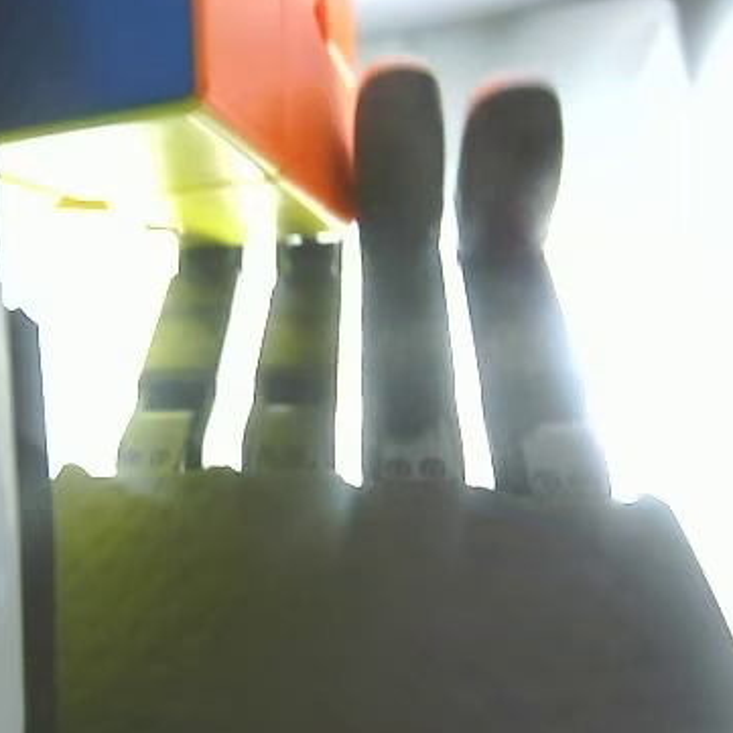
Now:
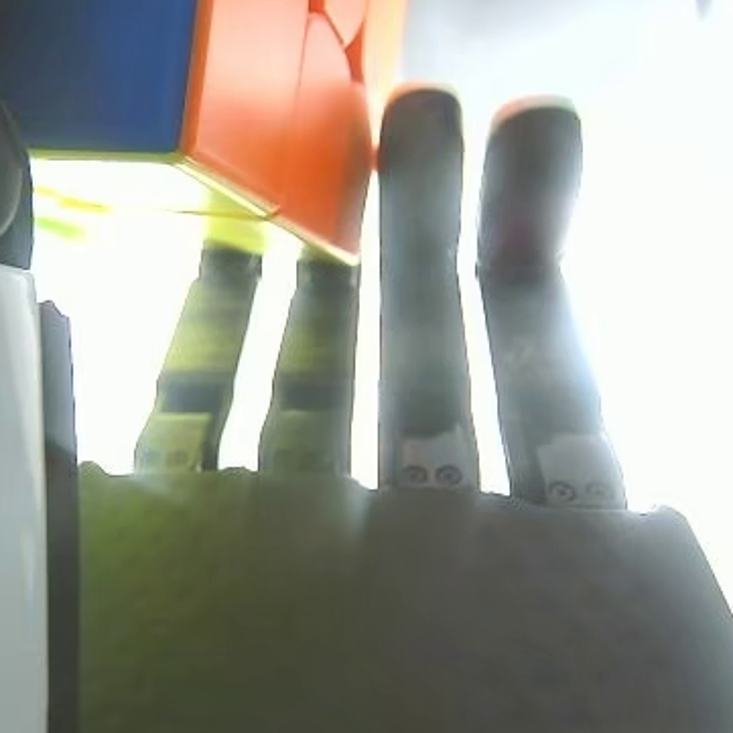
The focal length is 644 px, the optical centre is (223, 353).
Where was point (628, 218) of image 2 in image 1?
[634, 278]
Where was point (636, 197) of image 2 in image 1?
[640, 258]
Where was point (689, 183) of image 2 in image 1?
[690, 244]
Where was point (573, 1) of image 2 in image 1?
[569, 77]
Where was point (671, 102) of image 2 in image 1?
[668, 168]
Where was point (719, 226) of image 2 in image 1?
[723, 283]
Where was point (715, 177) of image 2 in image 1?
[716, 237]
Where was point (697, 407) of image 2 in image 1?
[713, 458]
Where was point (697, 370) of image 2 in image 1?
[711, 422]
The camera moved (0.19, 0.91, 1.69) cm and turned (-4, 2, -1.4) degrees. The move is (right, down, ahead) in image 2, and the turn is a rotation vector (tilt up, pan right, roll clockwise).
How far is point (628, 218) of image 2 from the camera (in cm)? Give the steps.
Same point in image 1: (634, 278)
Lens distortion: too large to triangulate
Estimated depth ≈ 28.1 cm
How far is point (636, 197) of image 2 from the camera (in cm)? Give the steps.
Same point in image 1: (640, 258)
Lens distortion: too large to triangulate
Estimated depth ≈ 27.9 cm
